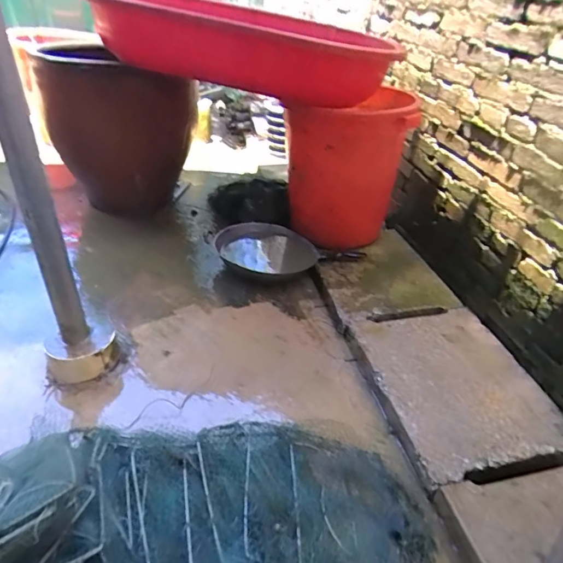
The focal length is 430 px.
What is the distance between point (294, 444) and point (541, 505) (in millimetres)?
469

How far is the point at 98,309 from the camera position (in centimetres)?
116.3

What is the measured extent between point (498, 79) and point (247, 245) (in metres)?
1.695

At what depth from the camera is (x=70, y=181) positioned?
1.587m

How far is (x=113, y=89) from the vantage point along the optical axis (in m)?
1.531

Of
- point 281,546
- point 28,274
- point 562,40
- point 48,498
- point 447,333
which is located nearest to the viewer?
point 48,498

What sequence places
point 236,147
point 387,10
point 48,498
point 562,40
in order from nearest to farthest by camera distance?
point 48,498 → point 562,40 → point 387,10 → point 236,147

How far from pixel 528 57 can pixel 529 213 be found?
348mm

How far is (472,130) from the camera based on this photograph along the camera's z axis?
1225 mm

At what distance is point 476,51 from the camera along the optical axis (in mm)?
1112

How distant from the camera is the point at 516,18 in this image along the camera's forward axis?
3.191 feet

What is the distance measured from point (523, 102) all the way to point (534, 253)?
35.3 centimetres

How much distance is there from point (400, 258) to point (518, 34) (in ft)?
2.267

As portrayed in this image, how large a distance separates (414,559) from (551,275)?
680 mm

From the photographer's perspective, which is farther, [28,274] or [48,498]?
[28,274]

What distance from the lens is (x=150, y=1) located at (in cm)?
116.2

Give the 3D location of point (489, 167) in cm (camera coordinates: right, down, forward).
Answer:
(55.7, -30.5, 114.9)

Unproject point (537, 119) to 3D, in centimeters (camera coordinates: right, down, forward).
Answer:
(59.1, -37.3, 99.2)

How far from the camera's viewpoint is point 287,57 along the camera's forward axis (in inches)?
43.72

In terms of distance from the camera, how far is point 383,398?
1030 mm

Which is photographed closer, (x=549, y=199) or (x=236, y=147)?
(x=549, y=199)

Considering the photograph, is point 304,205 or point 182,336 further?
point 304,205

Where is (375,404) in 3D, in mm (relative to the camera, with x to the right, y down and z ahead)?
(229, 302, 1050)
